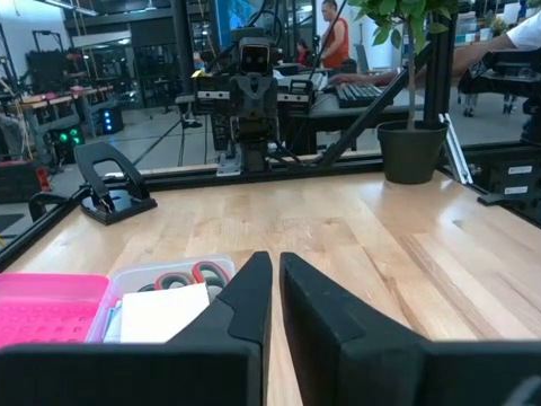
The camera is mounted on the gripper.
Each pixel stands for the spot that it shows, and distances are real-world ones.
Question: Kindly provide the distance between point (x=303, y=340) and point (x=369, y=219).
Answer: 19.3 inches

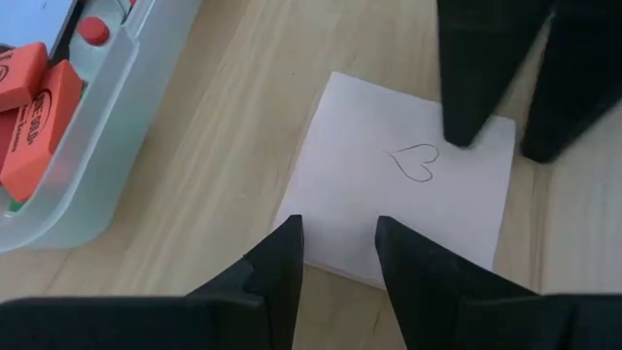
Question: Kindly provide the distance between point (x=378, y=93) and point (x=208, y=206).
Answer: 2.6 inches

